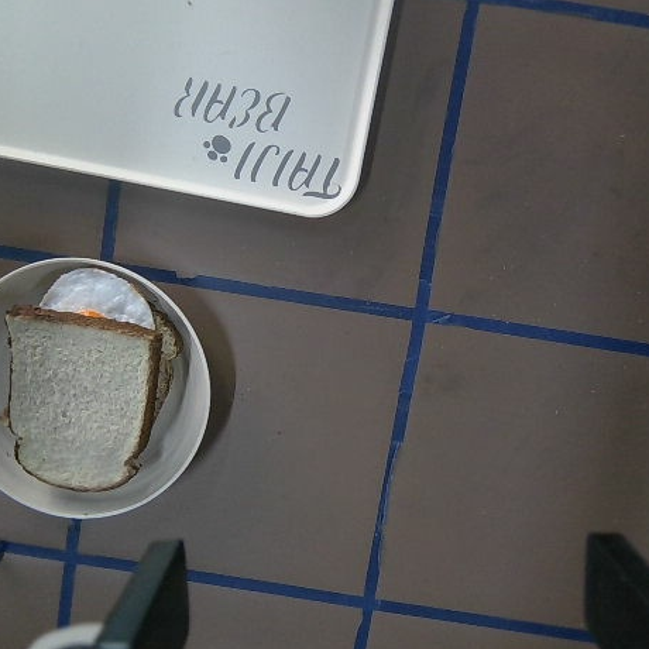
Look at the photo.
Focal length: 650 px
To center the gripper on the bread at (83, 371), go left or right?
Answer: left
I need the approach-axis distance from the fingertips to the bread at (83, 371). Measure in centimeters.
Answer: 30.9
